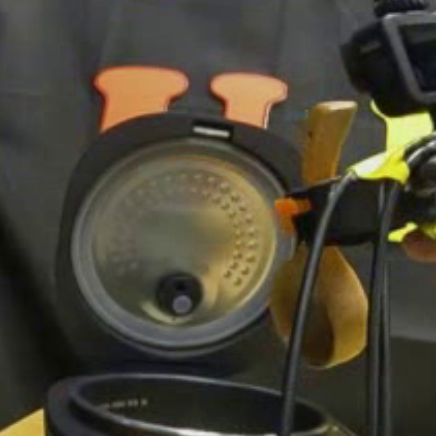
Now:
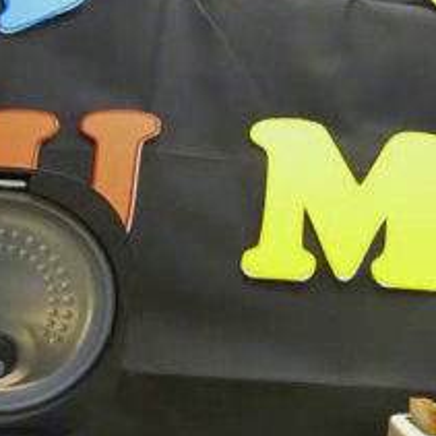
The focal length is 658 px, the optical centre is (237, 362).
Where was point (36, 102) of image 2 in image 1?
[164, 60]
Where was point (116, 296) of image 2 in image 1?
[293, 244]
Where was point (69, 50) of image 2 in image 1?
[196, 13]
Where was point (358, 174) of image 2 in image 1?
out of view
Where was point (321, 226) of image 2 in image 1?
out of view
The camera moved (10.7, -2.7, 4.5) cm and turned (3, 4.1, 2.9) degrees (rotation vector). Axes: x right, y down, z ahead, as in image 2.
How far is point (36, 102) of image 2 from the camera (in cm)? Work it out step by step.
Match in image 1: (164, 60)
Lens distortion: too large to triangulate
Depth by eye: about 97.1 cm
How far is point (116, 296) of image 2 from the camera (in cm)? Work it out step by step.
Match in image 1: (293, 244)
Lens distortion: too large to triangulate
Depth by eye: about 53.5 cm
